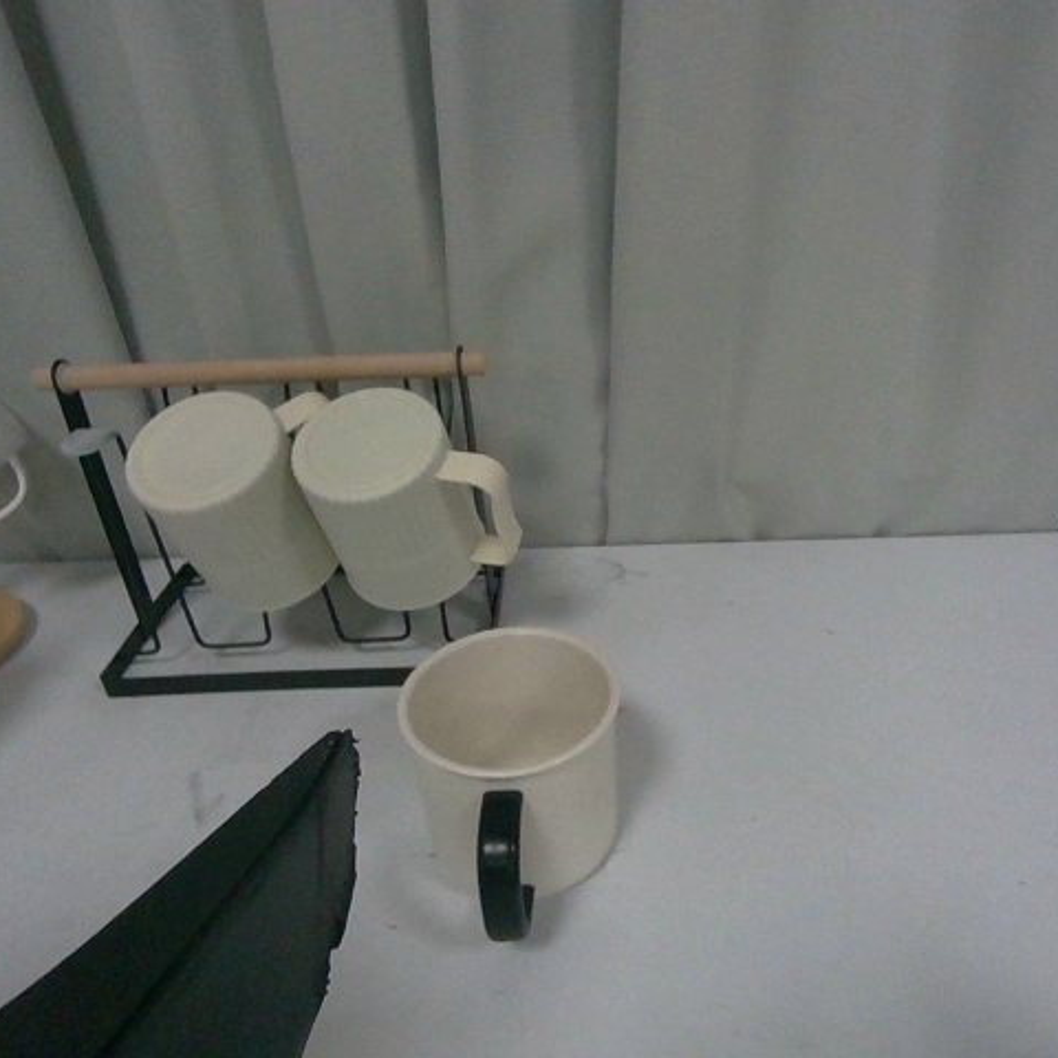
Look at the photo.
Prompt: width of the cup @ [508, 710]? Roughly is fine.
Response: 79 mm

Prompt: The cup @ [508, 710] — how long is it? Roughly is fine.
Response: 119 mm

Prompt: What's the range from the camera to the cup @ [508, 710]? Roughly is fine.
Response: 433 mm

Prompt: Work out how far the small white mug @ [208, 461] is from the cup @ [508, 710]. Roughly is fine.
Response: 186 mm

